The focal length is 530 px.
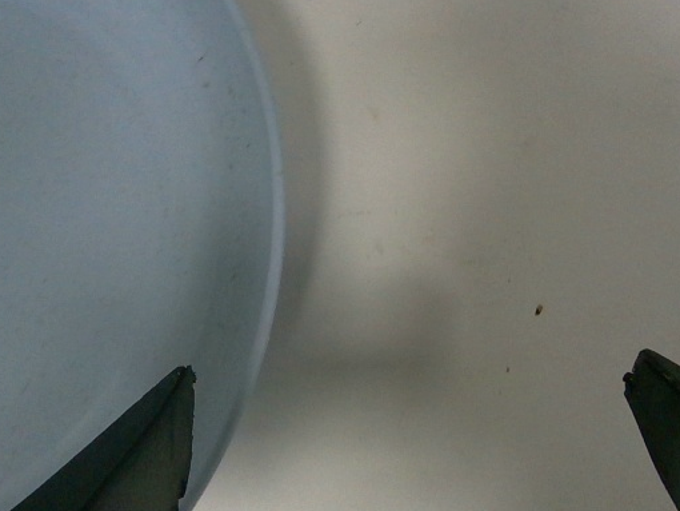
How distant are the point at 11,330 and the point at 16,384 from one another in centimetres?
1.5

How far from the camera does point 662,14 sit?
0.510 ft

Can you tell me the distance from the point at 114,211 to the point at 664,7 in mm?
171

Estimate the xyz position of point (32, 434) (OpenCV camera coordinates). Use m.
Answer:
(-0.080, 0.046, 0.137)

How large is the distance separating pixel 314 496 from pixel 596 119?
0.13m

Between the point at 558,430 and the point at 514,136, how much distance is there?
3.17 inches

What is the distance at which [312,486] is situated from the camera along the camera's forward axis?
13.6 centimetres

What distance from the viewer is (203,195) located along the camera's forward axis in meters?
0.14

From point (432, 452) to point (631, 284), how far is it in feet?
0.23

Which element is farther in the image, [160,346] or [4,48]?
[4,48]

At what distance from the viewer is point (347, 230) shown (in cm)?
14.7

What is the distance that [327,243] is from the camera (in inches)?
5.78

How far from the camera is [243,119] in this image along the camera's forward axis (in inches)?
5.43

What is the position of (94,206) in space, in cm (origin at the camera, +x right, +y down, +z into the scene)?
(-6.8, -1.4, 14.7)

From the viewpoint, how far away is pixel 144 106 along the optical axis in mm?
152

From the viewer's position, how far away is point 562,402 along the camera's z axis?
0.14 meters

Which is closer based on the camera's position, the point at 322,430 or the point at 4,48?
the point at 322,430

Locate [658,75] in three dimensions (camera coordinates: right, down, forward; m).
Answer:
(0.093, -0.053, 0.152)

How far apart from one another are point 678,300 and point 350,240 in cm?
9.0

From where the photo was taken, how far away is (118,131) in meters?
0.15
